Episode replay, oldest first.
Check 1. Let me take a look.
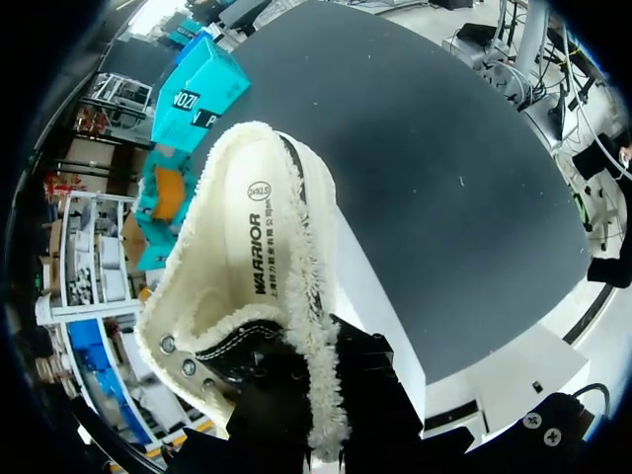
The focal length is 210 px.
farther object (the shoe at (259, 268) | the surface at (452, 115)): The surface at (452, 115).
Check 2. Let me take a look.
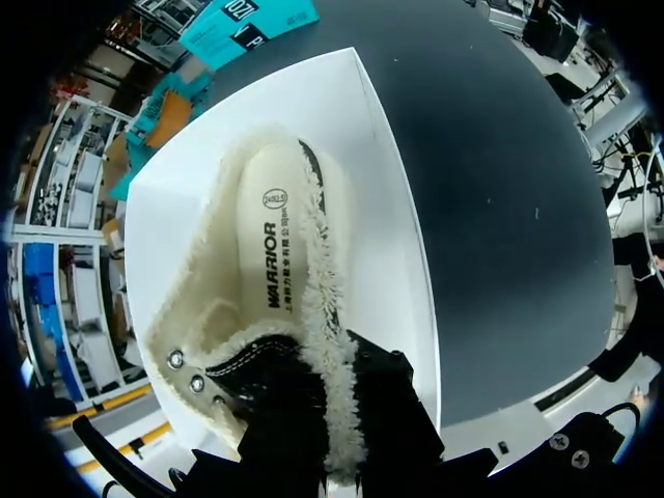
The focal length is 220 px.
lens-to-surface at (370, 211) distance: 0.234 m.
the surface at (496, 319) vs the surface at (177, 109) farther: The surface at (177, 109).
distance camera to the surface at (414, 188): 0.226 m.
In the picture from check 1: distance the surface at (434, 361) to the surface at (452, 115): 0.391 m.
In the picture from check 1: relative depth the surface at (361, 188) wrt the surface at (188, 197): -1.194 m.
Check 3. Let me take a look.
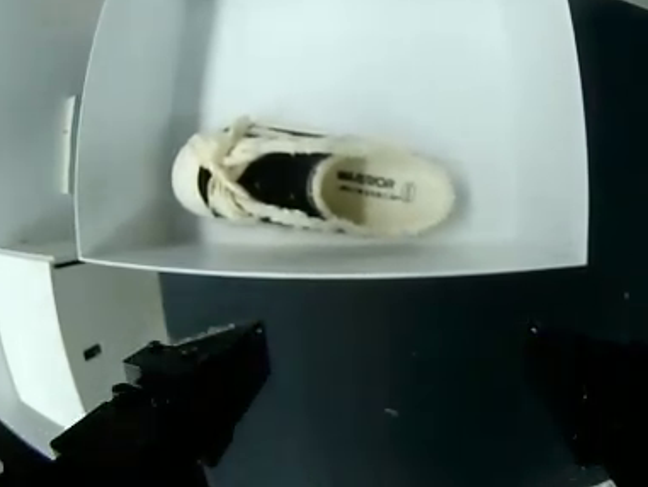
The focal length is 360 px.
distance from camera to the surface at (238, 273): 0.221 m.
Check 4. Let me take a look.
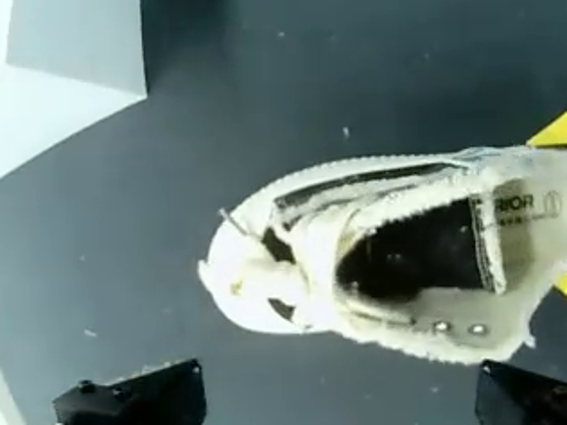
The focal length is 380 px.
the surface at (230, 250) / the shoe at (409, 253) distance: 0.099 m.
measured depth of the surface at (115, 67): 0.244 m.
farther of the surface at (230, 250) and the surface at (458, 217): The surface at (230, 250).
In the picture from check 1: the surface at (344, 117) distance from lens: 0.319 m.
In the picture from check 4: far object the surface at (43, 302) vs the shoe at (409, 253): The surface at (43, 302).
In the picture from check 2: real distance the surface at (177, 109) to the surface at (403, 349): 1.826 m.
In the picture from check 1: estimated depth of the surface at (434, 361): 0.248 m.
